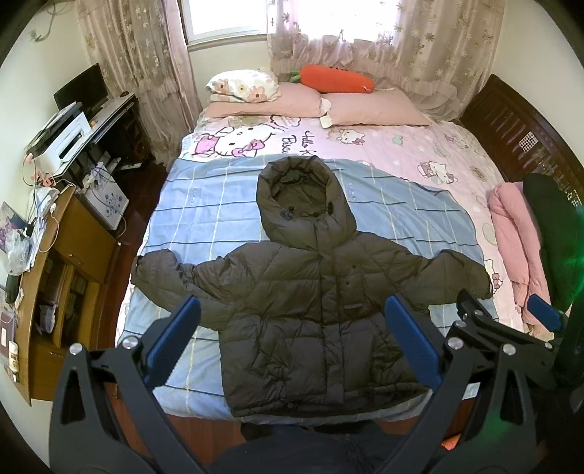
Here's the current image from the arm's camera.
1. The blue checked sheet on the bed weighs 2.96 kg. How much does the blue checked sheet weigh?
2.96 kg
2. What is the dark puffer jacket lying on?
It is lying on a blue checked sheet spread over the bed.
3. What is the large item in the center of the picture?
It is a dark hooded puffer jacket.
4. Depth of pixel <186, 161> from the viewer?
0.878 m
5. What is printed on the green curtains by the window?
The curtains aren't green; they're pale beige or pinkish with a pattern.
